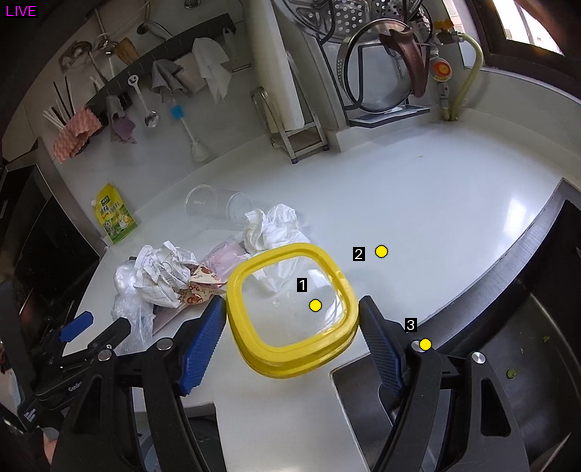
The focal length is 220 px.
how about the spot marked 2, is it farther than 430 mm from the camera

no

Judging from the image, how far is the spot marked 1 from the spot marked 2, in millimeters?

76

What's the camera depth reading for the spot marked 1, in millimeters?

177

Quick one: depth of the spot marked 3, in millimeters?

70

